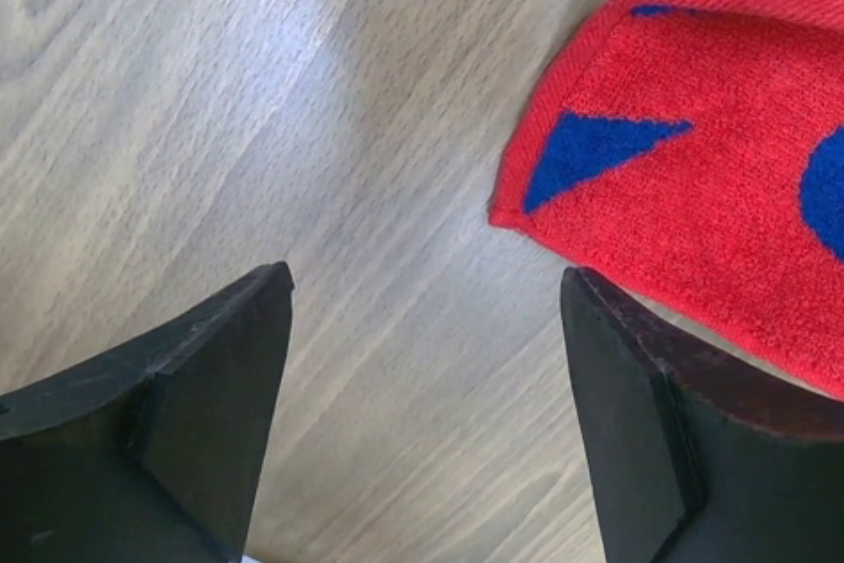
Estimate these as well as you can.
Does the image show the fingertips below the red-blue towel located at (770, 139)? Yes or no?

Yes.

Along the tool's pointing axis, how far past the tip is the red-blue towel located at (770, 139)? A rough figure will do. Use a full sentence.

Looking down the gripper's axis, the fingertips are behind the red-blue towel located at (770, 139) by 5 centimeters.

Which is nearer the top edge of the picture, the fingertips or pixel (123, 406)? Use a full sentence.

The fingertips are closer to the top edge than pixel (123, 406).

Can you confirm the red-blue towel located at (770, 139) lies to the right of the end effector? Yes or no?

yes

